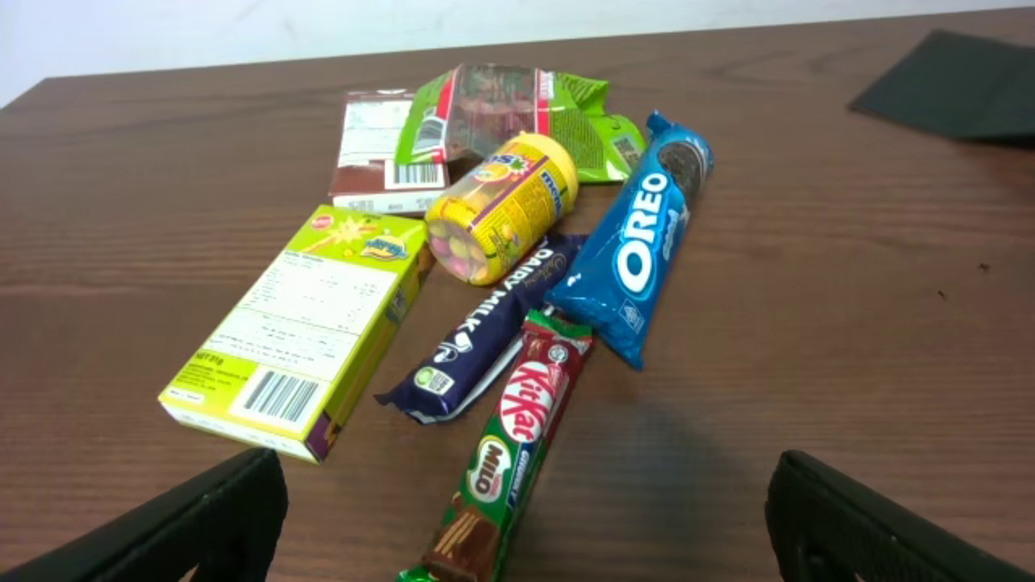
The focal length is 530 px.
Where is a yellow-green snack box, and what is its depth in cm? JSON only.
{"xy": [267, 387], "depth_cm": 23.9}
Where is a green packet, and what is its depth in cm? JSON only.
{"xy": [487, 102], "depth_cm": 39.6}
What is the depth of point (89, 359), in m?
0.292
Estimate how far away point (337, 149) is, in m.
0.432
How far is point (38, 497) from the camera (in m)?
0.238
